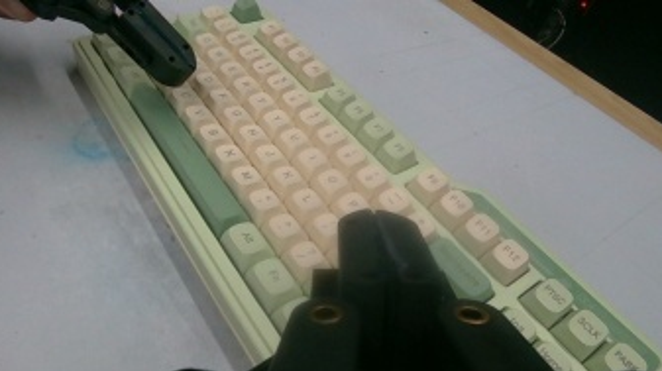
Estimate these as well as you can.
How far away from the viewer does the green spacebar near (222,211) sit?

From where the picture was taken, the green spacebar near (222,211) is about 204 mm away.

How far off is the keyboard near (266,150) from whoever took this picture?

Judging by eye, the keyboard near (266,150) is 233 mm from the camera.

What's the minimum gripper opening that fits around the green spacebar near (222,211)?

Side to side, the width of the green spacebar near (222,211) is about 17 mm.

